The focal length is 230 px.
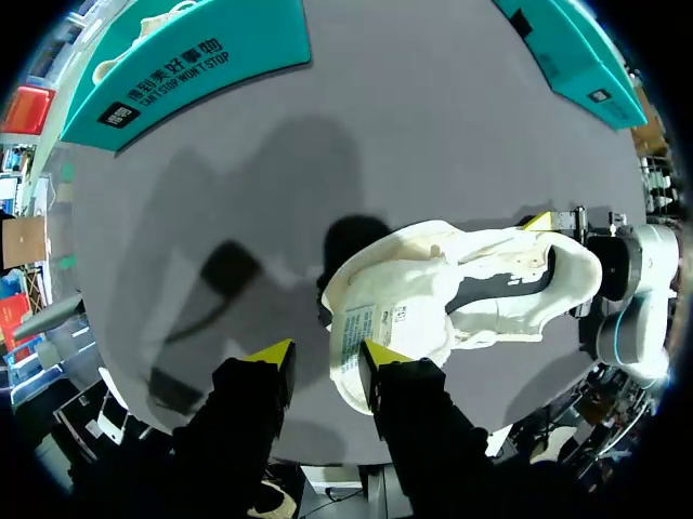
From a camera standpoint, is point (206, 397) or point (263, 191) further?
point (206, 397)

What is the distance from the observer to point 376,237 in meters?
0.228

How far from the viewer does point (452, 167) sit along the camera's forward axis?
21.2cm

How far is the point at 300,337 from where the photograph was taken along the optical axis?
0.251 metres

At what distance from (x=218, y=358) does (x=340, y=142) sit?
312 mm

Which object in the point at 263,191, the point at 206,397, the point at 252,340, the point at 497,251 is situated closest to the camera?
the point at 497,251

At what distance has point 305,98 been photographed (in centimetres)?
20.8

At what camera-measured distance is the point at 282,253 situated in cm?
23.7

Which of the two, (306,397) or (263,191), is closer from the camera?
(263,191)

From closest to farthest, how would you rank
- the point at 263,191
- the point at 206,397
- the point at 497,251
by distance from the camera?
the point at 497,251
the point at 263,191
the point at 206,397

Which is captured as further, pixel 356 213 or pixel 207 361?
pixel 207 361

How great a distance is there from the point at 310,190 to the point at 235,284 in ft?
0.446

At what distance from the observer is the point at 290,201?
22.8cm

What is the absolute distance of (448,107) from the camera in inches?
7.84

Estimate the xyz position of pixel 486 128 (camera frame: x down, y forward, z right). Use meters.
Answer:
(-0.157, 0.199, 0.178)

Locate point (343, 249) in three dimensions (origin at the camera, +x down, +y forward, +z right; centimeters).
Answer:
(-0.9, 23.2, 0.5)

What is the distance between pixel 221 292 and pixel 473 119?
36.7 cm

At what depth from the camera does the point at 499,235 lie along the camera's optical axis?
0.191 metres

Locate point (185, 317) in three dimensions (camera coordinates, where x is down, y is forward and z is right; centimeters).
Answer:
(8.1, 25.8, -21.1)

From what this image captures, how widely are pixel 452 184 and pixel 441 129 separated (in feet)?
0.212

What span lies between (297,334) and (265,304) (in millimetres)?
50

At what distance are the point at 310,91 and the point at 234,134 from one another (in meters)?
0.100

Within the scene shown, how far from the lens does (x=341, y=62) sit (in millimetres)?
197
